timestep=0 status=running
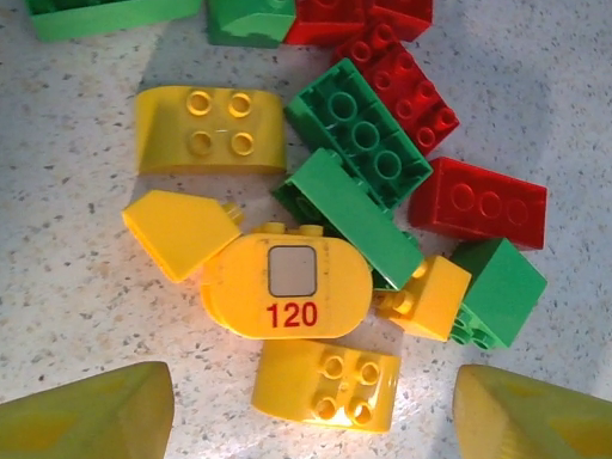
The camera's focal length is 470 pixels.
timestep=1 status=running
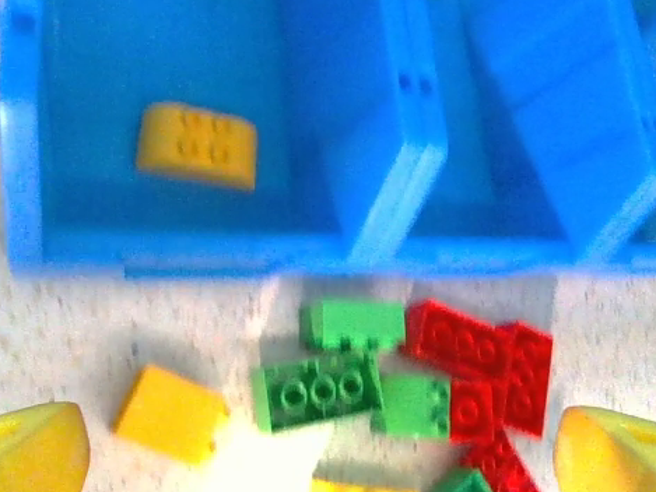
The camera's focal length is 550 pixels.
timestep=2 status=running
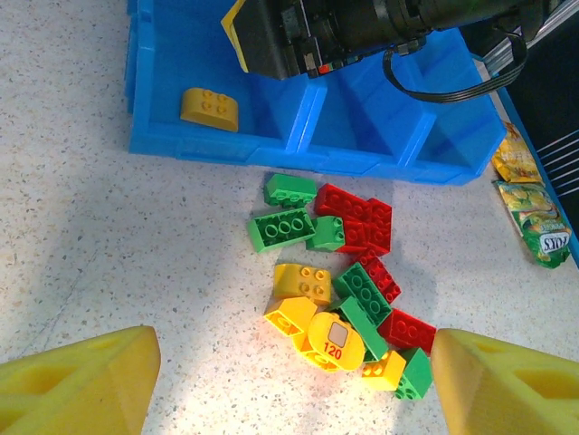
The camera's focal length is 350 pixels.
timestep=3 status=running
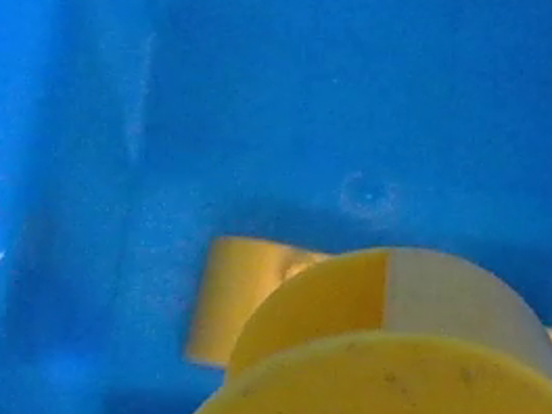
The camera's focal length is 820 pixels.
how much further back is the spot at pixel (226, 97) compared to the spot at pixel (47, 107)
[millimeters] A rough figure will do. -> 110
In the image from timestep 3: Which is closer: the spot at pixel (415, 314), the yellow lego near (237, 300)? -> spot at pixel (415, 314)
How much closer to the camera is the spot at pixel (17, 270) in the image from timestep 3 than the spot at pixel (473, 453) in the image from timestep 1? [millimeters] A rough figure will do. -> 192
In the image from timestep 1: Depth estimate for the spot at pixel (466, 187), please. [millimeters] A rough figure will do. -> 372
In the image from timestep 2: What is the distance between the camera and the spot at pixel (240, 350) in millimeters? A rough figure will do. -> 309
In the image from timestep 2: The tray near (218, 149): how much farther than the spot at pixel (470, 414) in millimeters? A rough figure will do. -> 255
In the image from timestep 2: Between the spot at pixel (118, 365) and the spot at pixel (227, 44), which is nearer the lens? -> spot at pixel (118, 365)
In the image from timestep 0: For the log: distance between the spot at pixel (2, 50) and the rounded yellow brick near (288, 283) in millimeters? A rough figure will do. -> 142
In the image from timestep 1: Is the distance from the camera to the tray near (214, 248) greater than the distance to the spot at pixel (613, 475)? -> Yes
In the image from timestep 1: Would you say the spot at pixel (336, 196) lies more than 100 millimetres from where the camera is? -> Yes
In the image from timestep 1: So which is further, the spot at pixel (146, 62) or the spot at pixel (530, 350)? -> spot at pixel (530, 350)
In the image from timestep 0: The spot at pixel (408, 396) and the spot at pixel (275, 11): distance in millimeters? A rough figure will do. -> 180
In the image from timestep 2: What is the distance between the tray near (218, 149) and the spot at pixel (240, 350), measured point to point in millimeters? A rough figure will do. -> 182
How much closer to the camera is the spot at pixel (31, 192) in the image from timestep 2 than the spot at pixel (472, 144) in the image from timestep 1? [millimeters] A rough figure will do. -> 103
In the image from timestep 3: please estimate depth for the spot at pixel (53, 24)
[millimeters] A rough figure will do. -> 119
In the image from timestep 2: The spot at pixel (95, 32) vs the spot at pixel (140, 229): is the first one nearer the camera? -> No
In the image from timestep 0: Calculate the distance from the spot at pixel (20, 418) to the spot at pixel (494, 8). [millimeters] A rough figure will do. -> 289
